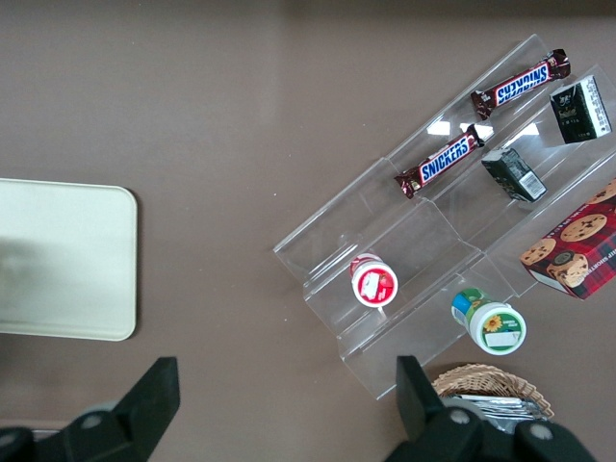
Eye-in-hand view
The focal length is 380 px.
camera to pixel (168, 79) distance pls
Options: 943 mm | 592 mm
592 mm
camera to pixel (199, 313) distance pls
Options: 634 mm | 328 mm
634 mm
camera to pixel (254, 109) distance pls
Options: 590 mm | 200 mm | 343 mm
590 mm
